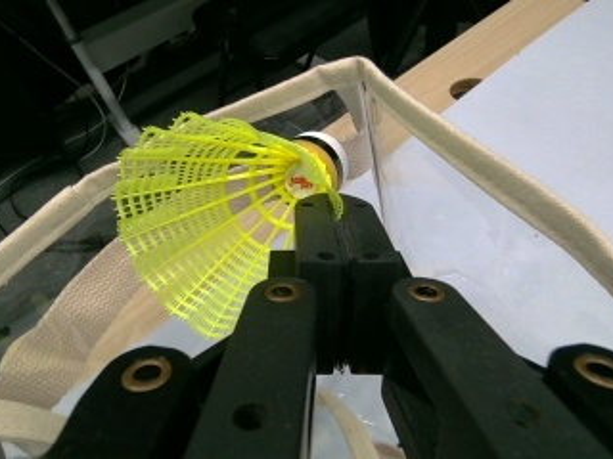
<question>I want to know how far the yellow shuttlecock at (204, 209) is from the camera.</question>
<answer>15.9 centimetres</answer>
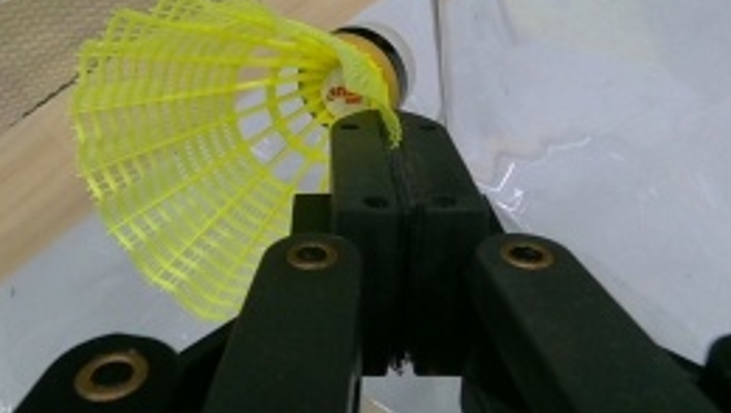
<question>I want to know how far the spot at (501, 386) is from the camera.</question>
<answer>7.7 centimetres</answer>
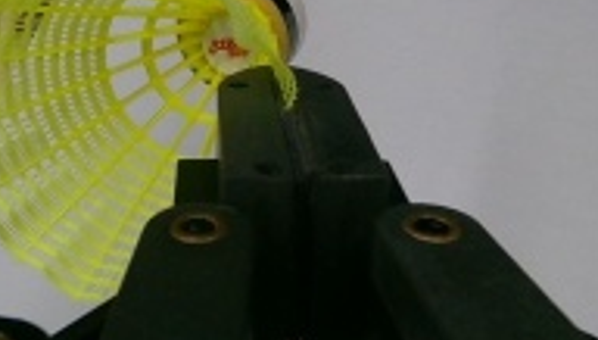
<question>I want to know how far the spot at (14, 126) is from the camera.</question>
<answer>14.4 centimetres</answer>
